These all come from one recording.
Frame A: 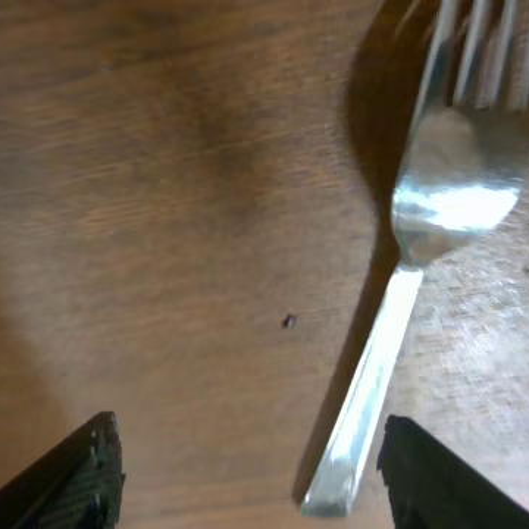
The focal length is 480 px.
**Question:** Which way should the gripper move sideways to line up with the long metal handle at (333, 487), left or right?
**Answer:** Right.

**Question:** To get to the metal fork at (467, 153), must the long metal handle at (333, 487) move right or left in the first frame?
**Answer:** Right.

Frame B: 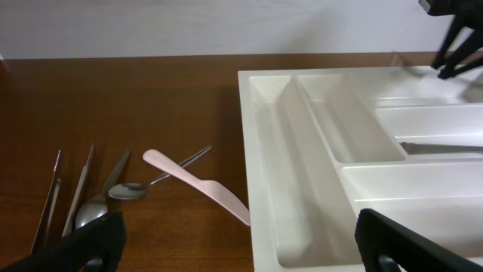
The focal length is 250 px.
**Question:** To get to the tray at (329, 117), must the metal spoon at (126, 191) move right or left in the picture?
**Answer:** Right.

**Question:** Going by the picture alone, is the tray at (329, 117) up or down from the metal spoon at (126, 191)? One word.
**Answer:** Up.

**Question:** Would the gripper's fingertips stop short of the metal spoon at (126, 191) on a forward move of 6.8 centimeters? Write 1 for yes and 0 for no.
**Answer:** 1

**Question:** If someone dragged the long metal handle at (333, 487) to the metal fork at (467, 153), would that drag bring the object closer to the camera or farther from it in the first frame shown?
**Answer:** Closer.

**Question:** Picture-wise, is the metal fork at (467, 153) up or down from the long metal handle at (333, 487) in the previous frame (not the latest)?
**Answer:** Up.

